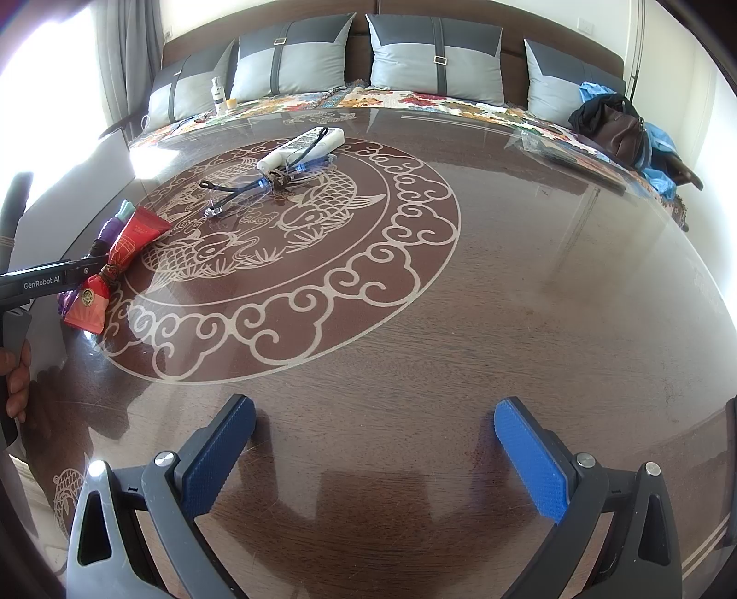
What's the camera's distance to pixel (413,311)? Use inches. about 5.7in
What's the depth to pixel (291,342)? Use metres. about 0.134m
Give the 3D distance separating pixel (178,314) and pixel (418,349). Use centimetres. about 14.3cm
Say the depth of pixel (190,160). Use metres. about 0.311m
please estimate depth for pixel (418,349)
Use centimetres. about 13.3cm
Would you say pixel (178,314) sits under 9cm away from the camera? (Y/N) N
